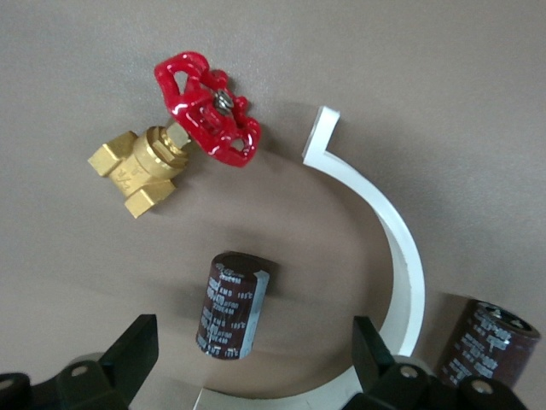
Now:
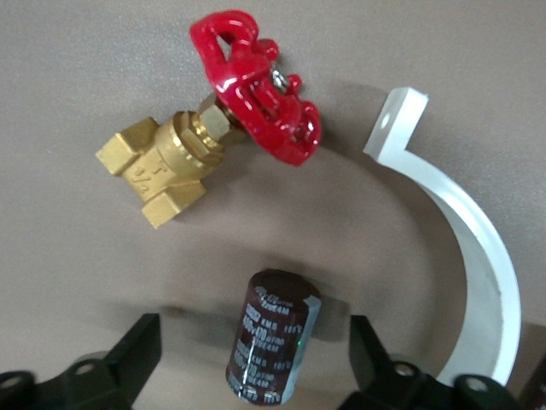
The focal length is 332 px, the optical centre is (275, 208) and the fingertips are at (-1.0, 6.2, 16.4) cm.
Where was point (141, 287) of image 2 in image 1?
[127, 268]
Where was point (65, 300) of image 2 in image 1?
[65, 281]
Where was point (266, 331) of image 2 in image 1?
[223, 297]
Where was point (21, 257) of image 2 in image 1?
[28, 245]
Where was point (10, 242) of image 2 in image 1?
[18, 233]
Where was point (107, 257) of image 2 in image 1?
[98, 244]
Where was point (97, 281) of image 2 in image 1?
[91, 264]
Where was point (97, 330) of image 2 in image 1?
[93, 305]
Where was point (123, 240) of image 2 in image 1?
[110, 229]
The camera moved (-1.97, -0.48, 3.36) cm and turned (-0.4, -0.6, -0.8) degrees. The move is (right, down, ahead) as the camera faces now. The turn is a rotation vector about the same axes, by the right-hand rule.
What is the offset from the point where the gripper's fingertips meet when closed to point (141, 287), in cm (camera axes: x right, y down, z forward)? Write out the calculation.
In image 1: (127, 268)
Lens distortion: small
With the camera's turn undone = (127, 268) rotated by (0.4, 0.6, 0.8) degrees = (131, 263)
Shift in y = 263 - 287 = -24 px
Pixels from centre = 263 - 208 = 55 px
Depth = (focal length * move down - pixels from centre * move ahead) / shift = (332 * (-0.48) - 55 * 3.36) / (-24) = (-159.36 - 184.8) / (-24) = -344.16 / (-24) = 14.3 cm
Right of the camera = (x - centre x) * depth / focal length = (141 - 275) * 14.3 / 332 = -5.8 cm
Down from the camera = (y - centre y) * depth / focal length = (287 - 208) * 14.3 / 332 = 3.4 cm
Offset = (right, down, depth) - fingertips = (-5.8, 3.4, 14.3) - (-1.0, 6.2, 16.4) = (-4.8, -2.8, -2.1) cm
Between the fingers? no
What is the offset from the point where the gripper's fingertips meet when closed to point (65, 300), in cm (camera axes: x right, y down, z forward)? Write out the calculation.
In image 1: (65, 281)
Lens distortion: small
With the camera's turn undone = (65, 281) rotated by (0.4, 0.6, 0.8) degrees = (69, 275)
Shift in y = 275 - 300 = -25 px
Pixels from centre = 275 - 208 = 67 px
Depth = (focal length * move down - pixels from centre * move ahead) / shift = (332 * (-0.48) - 67 * 3.36) / (-25) = (-159.36 - 225.12) / (-25) = -384.48 / (-25) = 15.4 cm
Right of the camera ~ -9.9 cm
Down from the camera ~ 4.3 cm
Offset = (right, down, depth) - fingertips = (-9.9, 4.3, 15.4) - (-1.0, 6.2, 16.4) = (-8.9, -1.9, -1.0) cm
Between the fingers? no
